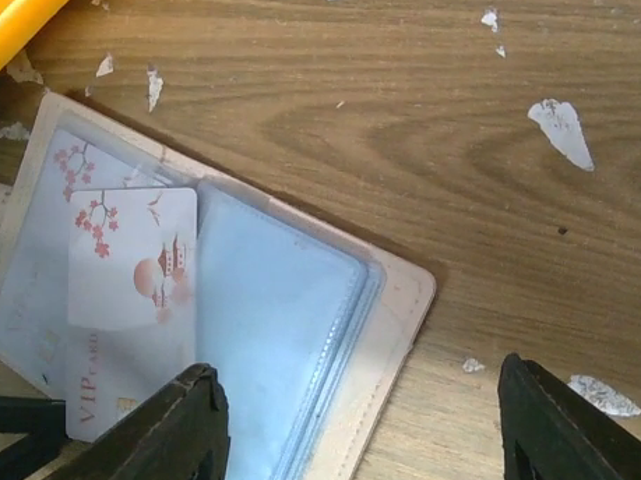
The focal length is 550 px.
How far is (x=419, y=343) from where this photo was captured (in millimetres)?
158

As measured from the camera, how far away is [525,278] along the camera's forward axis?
0.476ft

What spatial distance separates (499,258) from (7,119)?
197mm

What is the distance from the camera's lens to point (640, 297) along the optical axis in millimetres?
134

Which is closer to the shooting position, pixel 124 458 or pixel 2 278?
pixel 124 458

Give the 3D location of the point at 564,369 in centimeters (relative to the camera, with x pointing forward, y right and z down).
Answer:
(14.2, 6.5, 3.4)

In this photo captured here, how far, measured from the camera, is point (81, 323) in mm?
198

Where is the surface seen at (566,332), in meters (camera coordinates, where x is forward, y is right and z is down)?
(0.141, 0.065, 0.025)

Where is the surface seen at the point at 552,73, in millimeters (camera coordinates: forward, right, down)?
(140, 62, -45)

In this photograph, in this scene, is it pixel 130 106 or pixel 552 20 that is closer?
pixel 552 20

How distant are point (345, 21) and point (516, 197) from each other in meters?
0.074

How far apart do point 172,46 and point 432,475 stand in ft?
0.529

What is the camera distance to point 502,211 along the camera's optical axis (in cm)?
14.7

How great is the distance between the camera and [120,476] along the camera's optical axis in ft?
0.211

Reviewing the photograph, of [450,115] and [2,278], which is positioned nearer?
[450,115]

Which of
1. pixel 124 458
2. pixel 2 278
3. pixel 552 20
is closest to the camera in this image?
pixel 124 458

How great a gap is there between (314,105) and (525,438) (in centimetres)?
11.6

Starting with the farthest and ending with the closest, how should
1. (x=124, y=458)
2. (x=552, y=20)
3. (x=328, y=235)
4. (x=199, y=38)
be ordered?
(x=199, y=38) > (x=328, y=235) > (x=552, y=20) > (x=124, y=458)

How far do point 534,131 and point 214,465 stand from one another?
0.366 feet

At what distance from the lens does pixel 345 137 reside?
0.541ft

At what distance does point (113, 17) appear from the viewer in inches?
7.89

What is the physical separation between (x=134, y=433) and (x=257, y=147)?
4.65 inches

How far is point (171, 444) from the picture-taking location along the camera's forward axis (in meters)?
0.077
